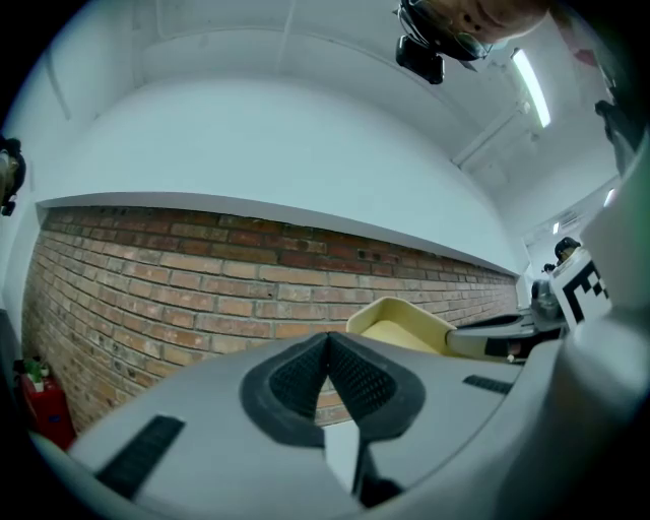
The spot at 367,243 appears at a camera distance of 0.635 meters.
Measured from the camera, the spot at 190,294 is 0.368 meters away.
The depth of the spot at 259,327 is 0.407 meters.
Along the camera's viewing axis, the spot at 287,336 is 0.423 meters out.
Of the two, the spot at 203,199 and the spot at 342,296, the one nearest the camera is the spot at 203,199.
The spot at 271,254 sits 0.492 meters from the camera.
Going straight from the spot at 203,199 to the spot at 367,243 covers 0.607 meters.
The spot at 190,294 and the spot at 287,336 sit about 0.325 meters from each other.
